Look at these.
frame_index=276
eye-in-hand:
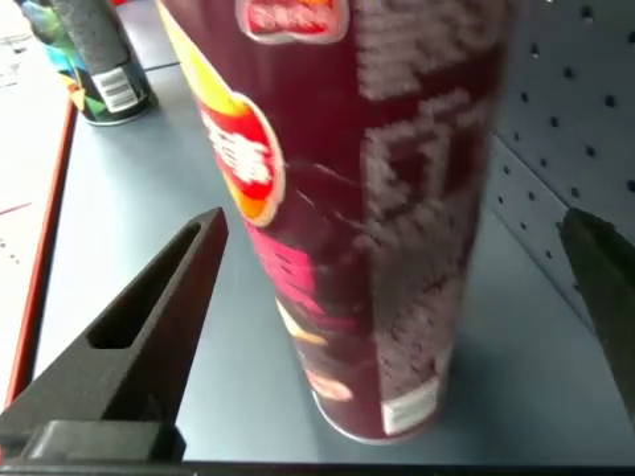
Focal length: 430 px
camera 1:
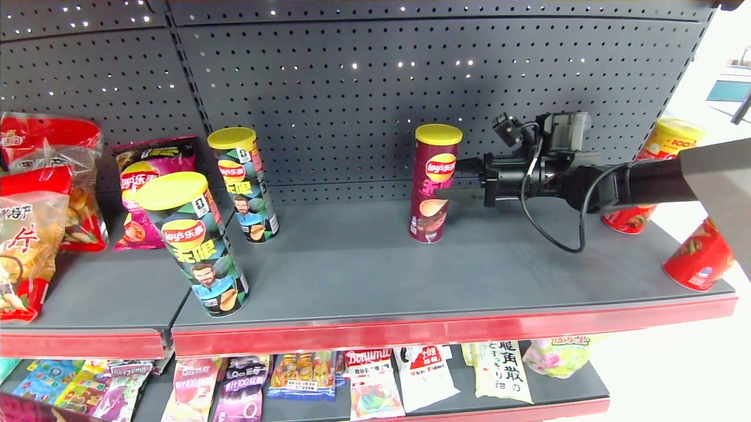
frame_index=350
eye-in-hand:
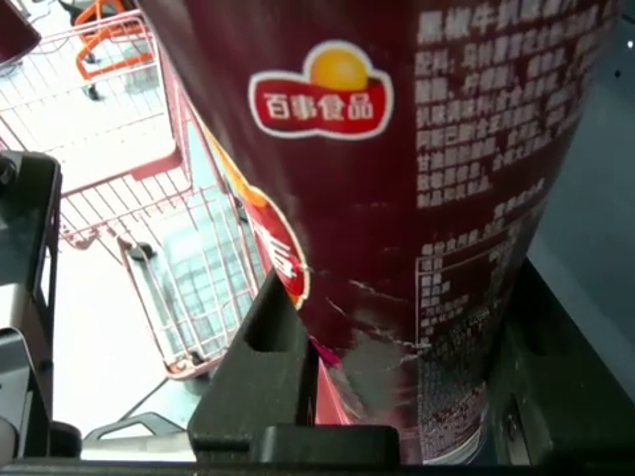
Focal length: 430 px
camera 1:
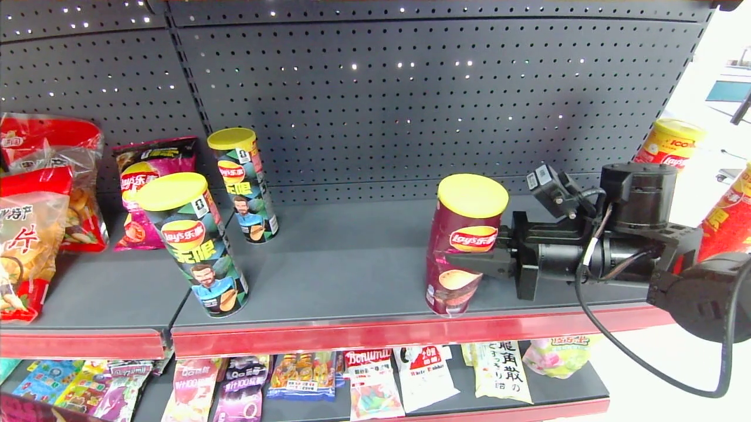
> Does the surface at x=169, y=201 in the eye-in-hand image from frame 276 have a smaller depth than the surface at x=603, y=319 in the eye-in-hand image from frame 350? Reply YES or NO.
NO
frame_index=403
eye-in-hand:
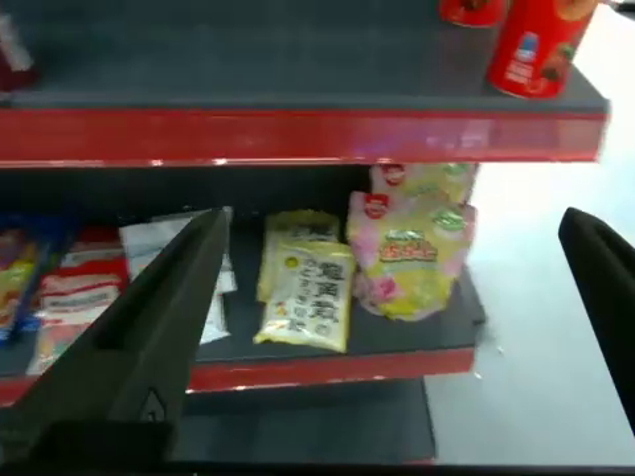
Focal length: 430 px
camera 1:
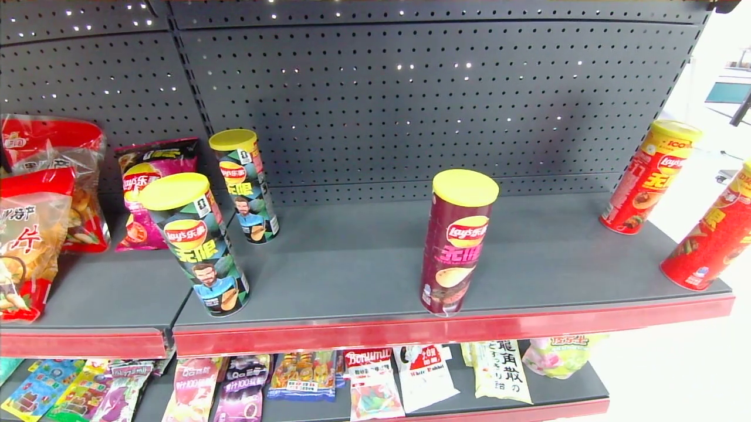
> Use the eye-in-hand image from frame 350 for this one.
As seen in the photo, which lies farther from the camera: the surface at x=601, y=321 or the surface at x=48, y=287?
the surface at x=48, y=287
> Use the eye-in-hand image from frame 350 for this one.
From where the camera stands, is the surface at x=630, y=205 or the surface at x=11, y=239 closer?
the surface at x=630, y=205
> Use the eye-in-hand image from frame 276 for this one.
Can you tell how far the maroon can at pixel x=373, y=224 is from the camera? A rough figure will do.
10 cm
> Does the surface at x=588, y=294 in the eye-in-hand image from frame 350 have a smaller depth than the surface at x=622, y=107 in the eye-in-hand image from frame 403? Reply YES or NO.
YES
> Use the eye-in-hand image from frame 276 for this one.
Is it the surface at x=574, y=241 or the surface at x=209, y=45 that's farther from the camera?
the surface at x=574, y=241
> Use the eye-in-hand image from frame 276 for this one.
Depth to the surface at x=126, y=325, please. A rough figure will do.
9 cm
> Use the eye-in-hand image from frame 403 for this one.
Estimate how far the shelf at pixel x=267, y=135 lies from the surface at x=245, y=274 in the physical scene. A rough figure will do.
44 cm
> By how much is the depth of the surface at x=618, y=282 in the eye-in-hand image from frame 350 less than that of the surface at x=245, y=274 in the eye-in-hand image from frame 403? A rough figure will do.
52 cm
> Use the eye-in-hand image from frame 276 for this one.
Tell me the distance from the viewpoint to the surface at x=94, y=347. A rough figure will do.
8 cm
